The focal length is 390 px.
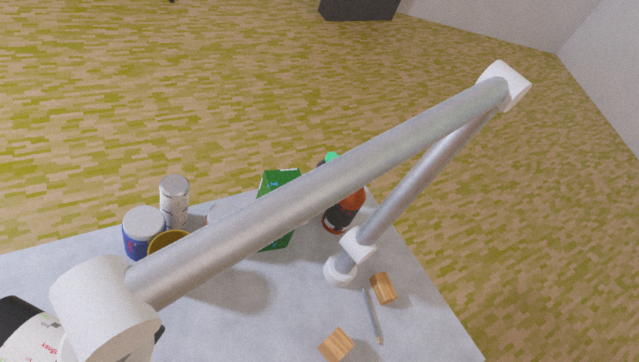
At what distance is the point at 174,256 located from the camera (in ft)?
0.93

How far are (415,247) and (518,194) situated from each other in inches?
39.69

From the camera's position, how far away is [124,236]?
0.69m

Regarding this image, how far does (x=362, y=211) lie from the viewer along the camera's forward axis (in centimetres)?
98.7

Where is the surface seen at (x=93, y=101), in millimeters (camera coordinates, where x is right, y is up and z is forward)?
(-1171, 411, 1999)

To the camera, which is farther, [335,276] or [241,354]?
[335,276]

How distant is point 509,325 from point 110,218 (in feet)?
6.29

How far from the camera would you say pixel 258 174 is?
2.02 meters

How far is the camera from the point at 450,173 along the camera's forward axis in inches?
98.10

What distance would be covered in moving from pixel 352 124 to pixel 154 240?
1.95 metres

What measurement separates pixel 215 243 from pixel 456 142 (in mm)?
432

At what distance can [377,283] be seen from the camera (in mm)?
840

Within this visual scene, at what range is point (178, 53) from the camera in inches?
95.96

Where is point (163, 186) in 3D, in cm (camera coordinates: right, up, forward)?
(-28.5, -1.0, 70.7)

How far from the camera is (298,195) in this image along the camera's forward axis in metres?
0.34

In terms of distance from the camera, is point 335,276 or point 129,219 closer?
point 129,219

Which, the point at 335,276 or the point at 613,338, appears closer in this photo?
the point at 335,276
